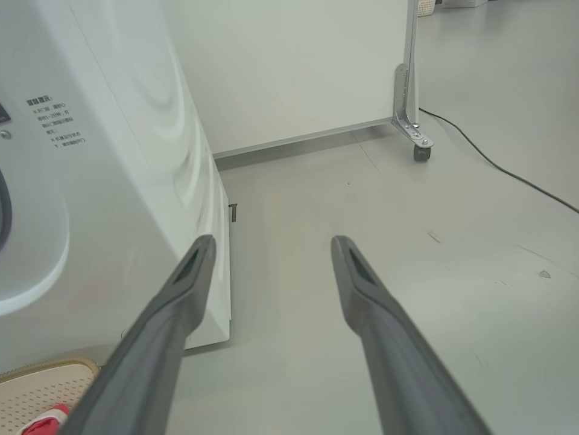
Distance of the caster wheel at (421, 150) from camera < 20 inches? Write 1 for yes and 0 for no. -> 0
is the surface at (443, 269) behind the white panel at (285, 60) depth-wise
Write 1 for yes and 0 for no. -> 0
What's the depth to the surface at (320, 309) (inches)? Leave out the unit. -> 22.4
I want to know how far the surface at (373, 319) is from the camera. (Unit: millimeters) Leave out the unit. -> 77
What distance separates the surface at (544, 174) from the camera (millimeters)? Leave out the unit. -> 774
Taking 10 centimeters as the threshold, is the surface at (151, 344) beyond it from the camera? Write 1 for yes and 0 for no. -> 0
